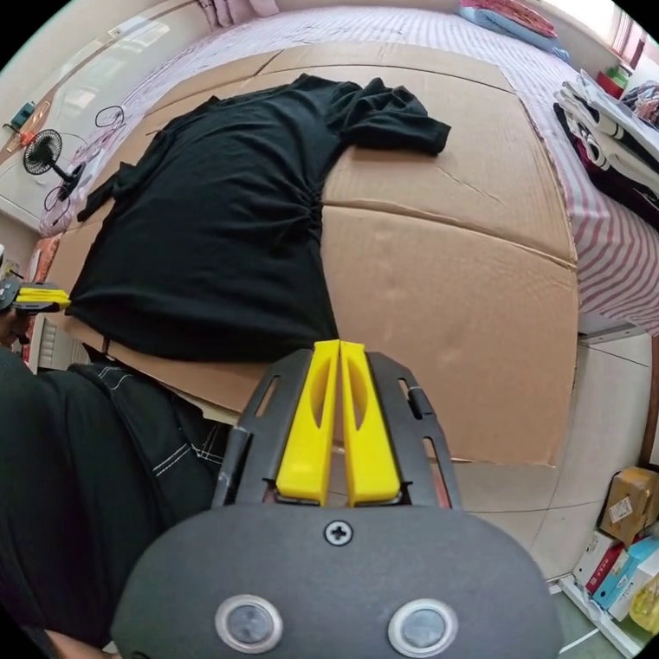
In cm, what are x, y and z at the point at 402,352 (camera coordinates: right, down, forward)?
(6.5, 2.0, 21.2)

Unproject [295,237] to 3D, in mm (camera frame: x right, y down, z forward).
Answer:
(-36, -98, 250)

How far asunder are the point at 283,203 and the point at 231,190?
0.294 feet

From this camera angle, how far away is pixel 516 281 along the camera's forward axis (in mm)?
204

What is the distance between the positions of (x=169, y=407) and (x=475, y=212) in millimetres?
430

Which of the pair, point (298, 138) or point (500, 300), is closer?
point (500, 300)

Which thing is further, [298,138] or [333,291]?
[298,138]

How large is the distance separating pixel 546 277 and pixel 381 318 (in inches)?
7.68

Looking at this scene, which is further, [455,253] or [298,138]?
[298,138]

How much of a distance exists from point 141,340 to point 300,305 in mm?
228

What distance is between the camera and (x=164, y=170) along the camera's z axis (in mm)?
336

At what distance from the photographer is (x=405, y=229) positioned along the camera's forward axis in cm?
23.6

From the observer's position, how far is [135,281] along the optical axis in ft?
0.95

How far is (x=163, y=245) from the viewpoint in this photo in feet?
0.95

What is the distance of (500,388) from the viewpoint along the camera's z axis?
18.9 centimetres

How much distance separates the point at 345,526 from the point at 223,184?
0.38 metres

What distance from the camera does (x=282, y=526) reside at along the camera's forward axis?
0.04 meters

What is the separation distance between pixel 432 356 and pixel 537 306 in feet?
0.43

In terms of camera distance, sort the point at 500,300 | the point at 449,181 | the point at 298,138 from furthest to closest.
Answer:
1. the point at 298,138
2. the point at 449,181
3. the point at 500,300

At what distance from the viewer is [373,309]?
22.4 centimetres

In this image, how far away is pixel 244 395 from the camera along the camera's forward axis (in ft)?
0.76

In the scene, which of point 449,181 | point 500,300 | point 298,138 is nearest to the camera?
point 500,300

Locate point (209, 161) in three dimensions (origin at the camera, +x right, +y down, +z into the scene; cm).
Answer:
(-19.2, -26.9, 31.2)
